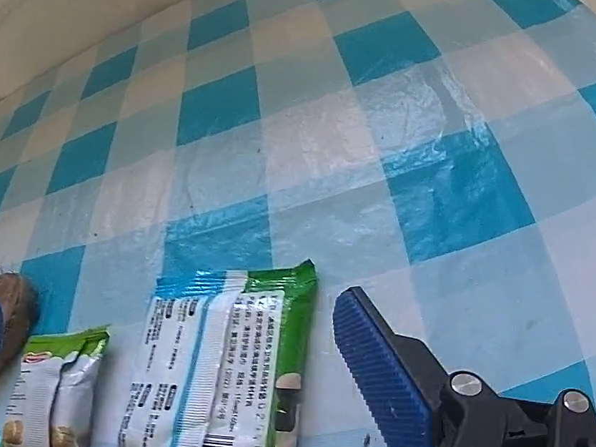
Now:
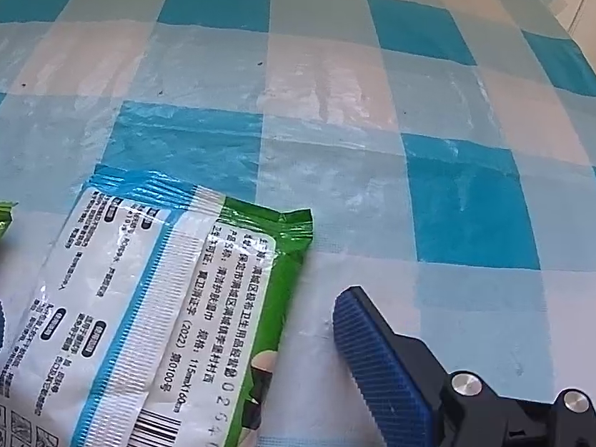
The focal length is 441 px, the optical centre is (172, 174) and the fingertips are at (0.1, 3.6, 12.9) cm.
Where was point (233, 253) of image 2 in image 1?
[252, 313]
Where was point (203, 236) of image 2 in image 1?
[229, 307]
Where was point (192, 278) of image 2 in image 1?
[226, 339]
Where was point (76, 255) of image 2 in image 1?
[152, 347]
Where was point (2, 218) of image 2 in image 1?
[102, 337]
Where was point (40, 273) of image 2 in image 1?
[134, 365]
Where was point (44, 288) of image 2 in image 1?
[137, 374]
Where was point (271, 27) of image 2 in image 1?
[262, 111]
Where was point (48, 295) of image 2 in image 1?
[140, 377]
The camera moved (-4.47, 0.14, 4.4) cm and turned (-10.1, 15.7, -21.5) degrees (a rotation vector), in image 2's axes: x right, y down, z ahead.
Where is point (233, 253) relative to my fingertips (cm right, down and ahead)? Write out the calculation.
In image 1: (252, 313)
Lens distortion: small
With the camera's turn undone = (252, 313) rotated by (10.1, -15.7, 21.5) degrees = (92, 229)
Disparity in x = 92 - 233 = -141 px
Pixels from centre = 92 - 172 = -80 px
Depth = (focal length * move right - pixels from centre * move ahead) / disparity = (441 * (-4.47) - (-80) * 4.4) / (-141) = (-1971.27 - (-352)) / (-141) = -1619.27 / (-141) = 11.5 cm
Right of the camera = (x - centre x) * depth / focal length = (233 - 172) * 11.5 / 441 = 1.6 cm
Down from the camera = (y - centre y) * depth / focal length = (253 - 174) * 11.5 / 441 = 2.1 cm
From the fingertips = (right, down, depth) - fingertips = (1.6, 2.1, 11.5) - (0.1, 3.6, 12.9) = (1.5, -1.5, -1.4) cm
Would the fingertips close on that exact spot? no
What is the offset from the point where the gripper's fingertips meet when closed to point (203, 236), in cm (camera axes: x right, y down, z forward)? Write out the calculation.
In image 1: (229, 307)
Lens distortion: small
With the camera's turn undone = (229, 307) rotated by (10.1, -15.7, 21.5) degrees = (72, 217)
Disparity in x = 72 - 203 = -131 px
Pixels from centre = 72 - 172 = -100 px
Depth = (focal length * move right - pixels from centre * move ahead) / disparity = (441 * (-4.47) - (-100) * 4.4) / (-131) = (-1971.27 - (-440)) / (-131) = -1531.27 / (-131) = 11.7 cm
Right of the camera = (x - centre x) * depth / focal length = (203 - 172) * 11.7 / 441 = 0.8 cm
Down from the camera = (y - centre y) * depth / focal length = (236 - 174) * 11.7 / 441 = 1.6 cm
From the fingertips = (right, down, depth) - fingertips = (0.8, 1.6, 11.7) - (0.1, 3.6, 12.9) = (0.7, -2.0, -1.2) cm
Would the fingertips close on that exact spot? no
